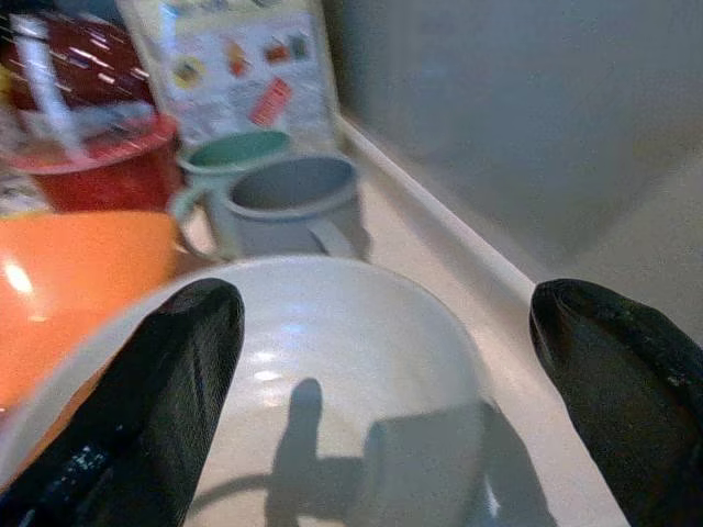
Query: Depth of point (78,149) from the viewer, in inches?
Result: Point (78,149) sits about 14.4 inches away.
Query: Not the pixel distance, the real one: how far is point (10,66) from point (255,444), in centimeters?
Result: Around 43.4 centimeters.
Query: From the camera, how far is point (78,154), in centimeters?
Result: Approximately 35.1 centimeters.
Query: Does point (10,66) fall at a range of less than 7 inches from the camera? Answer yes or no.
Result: No
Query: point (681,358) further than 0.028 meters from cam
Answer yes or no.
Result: Yes
